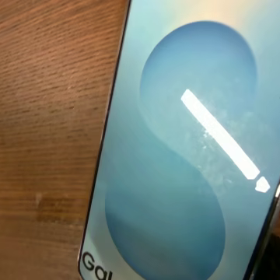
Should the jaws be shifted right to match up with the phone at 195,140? Yes.
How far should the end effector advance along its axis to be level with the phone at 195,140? 0.013 metres.
